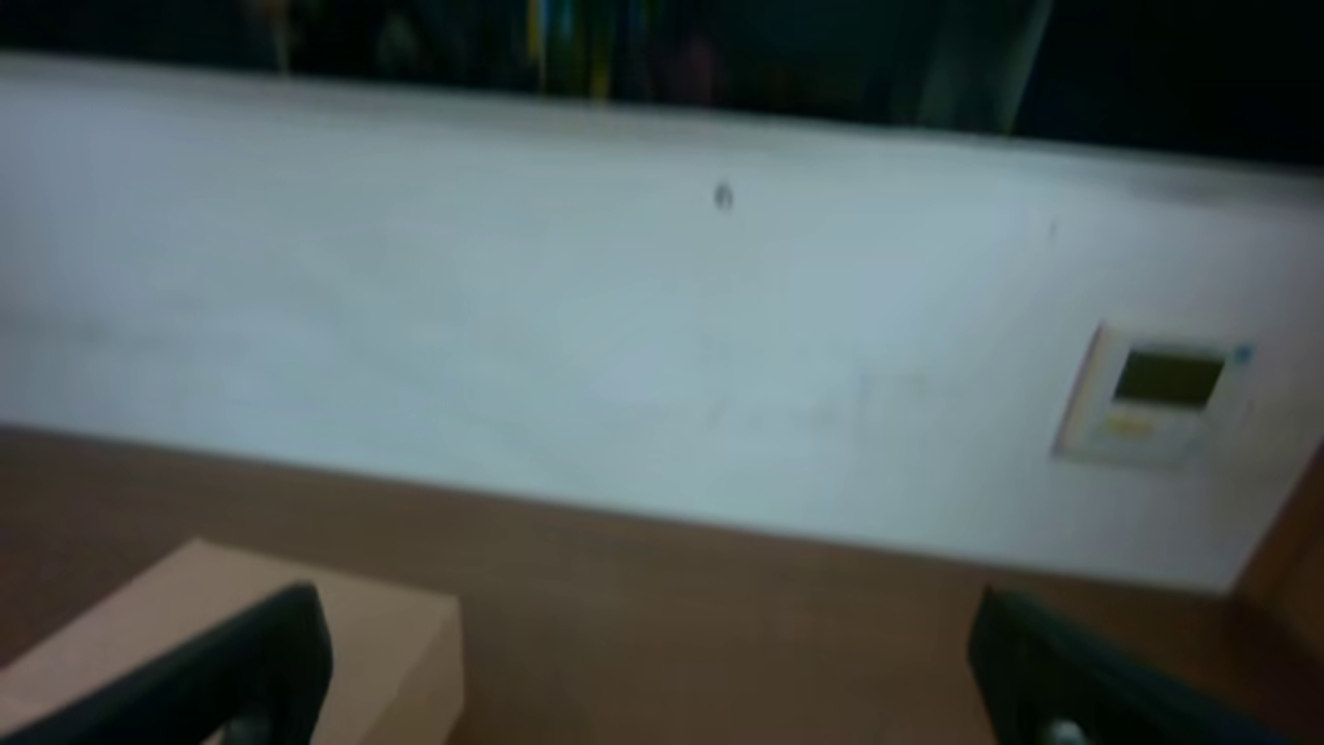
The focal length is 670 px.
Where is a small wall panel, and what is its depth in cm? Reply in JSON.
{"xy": [1163, 390], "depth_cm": 58.3}
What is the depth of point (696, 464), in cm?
67.7
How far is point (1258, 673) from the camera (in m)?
0.57
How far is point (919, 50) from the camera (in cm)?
50.7
